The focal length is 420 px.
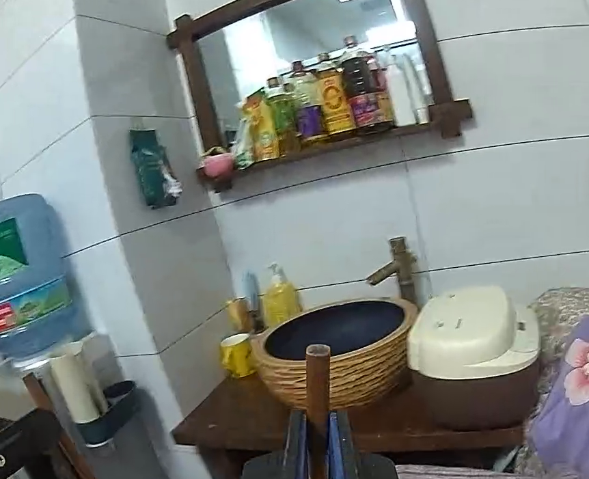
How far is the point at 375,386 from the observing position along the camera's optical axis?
0.782 m

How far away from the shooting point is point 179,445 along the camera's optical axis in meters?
1.009

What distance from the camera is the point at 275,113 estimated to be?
3.505 ft

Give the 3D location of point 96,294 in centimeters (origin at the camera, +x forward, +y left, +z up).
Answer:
(100.0, 51.6, -12.6)

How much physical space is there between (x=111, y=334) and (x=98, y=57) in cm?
72.7

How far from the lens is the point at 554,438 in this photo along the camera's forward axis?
554 mm

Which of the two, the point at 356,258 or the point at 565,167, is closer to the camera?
the point at 565,167

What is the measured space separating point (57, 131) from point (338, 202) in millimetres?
783

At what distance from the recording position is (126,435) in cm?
97.1

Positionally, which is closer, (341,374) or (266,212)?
(341,374)

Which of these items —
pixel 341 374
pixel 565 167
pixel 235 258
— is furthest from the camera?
pixel 235 258

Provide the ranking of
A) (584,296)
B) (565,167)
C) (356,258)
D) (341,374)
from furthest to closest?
(356,258) → (565,167) → (584,296) → (341,374)

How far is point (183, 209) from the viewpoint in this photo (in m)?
1.163

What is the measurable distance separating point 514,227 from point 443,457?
614mm

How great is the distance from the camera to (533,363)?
58.7 centimetres

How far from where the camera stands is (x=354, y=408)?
2.627 ft

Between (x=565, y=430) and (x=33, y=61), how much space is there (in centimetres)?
151.0

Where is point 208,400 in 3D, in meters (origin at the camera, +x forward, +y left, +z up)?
(1.051, 0.237, -0.425)

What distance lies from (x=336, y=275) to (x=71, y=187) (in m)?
0.762

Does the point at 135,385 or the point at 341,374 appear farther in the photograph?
the point at 135,385

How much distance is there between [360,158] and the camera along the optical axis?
1100mm

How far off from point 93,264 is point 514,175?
108.1 cm

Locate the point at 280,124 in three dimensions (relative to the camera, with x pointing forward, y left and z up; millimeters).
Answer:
(1072, 38, 303)
